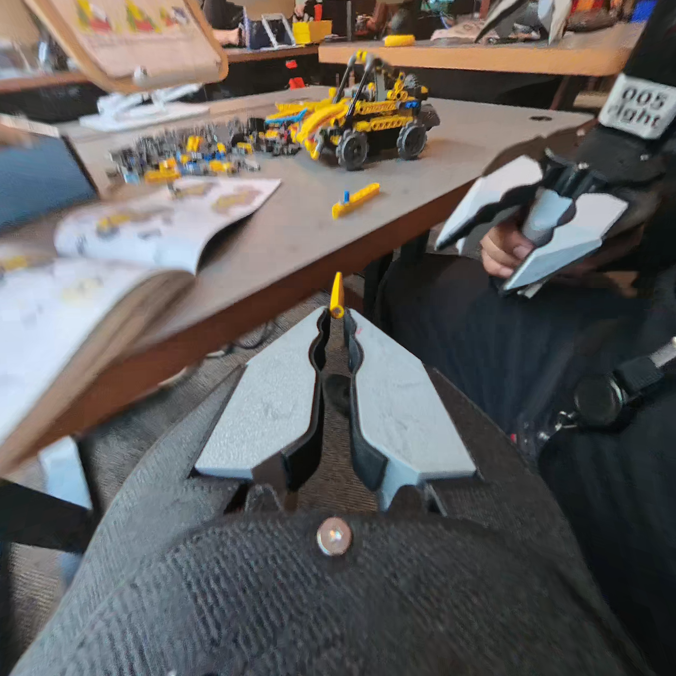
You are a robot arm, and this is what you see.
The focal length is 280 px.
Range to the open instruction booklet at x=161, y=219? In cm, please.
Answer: Maybe 24.0 cm.
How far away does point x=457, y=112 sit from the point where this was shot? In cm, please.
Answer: Close to 54.5 cm.
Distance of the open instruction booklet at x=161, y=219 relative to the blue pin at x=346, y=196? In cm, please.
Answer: About 16.2 cm, straight-line.
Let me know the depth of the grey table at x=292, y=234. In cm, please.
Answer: It's about 24.2 cm away.
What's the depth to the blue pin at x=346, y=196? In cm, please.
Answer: Depth: 26.3 cm.
